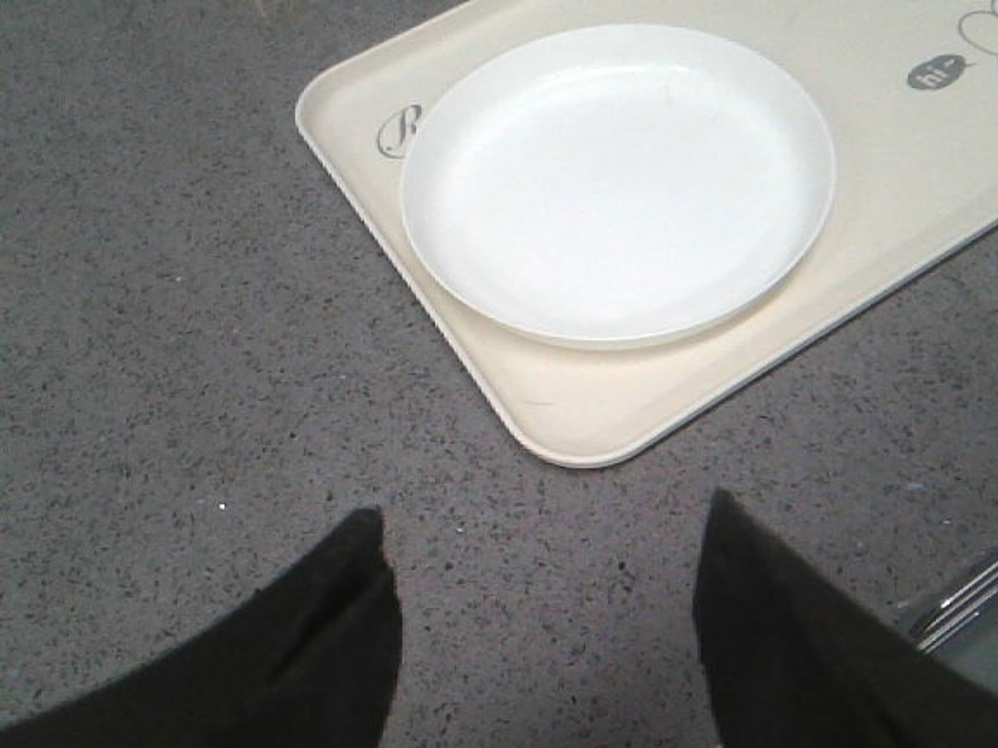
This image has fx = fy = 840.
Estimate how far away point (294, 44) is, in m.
0.468
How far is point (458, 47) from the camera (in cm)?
44.4
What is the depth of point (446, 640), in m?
0.281
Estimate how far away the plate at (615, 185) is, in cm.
35.6
